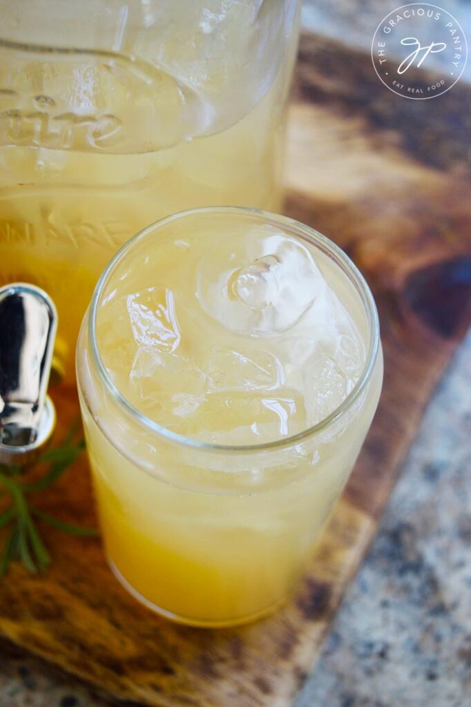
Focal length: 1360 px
The ice cube near (262, 287) and the clear glass tumbler near (209, 481) sit about 5.4 cm from each other.
The glass rim is approximately 6.8 cm in width.
To fit around the clear glass tumbler, the fingers should spread 6.9 cm.
The estimated width of the ice cube near (262, 287) is 3.0 cm.
The longest visible dimension of the clear glass tumbler is 10.0 cm.
